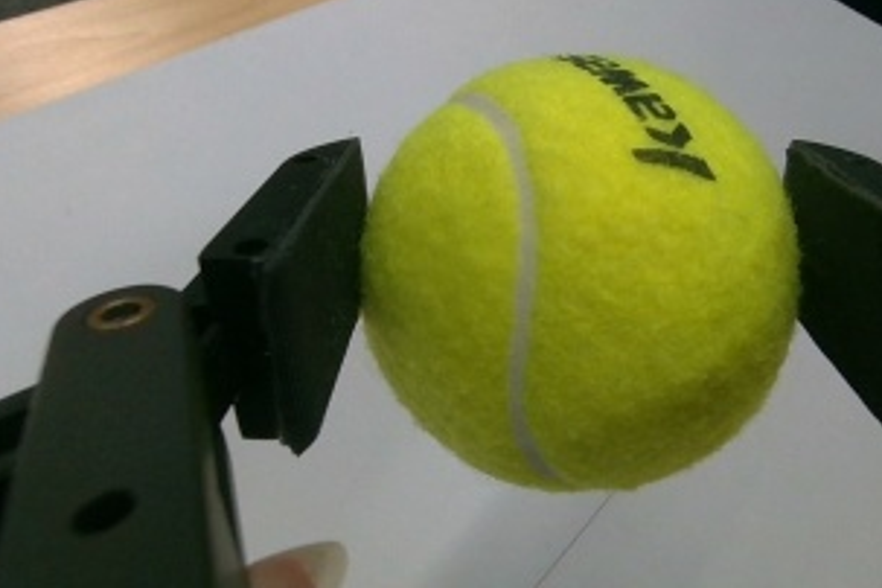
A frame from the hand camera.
### Grasp planning: width of the ball at pixel 580,272? I need it in millimeters. Format: JSON
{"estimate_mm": 55}

### The ball at pixel 580,272 is how far from the camera? I need it in millimeters. Format: JSON
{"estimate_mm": 65}

